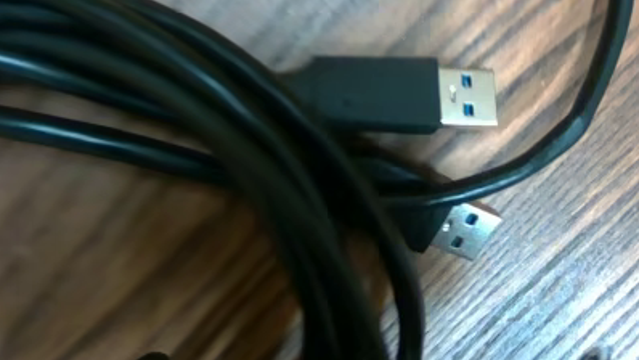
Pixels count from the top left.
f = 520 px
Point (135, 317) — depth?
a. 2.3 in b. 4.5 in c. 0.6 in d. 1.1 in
b. 4.5 in
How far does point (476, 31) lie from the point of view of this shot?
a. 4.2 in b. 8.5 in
a. 4.2 in
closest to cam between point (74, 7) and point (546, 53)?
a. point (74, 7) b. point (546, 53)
a. point (74, 7)
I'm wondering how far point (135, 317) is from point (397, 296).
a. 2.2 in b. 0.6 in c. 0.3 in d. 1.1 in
a. 2.2 in
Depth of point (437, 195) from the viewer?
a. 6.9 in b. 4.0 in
b. 4.0 in
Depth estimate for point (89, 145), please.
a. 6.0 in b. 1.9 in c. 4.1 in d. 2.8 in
c. 4.1 in
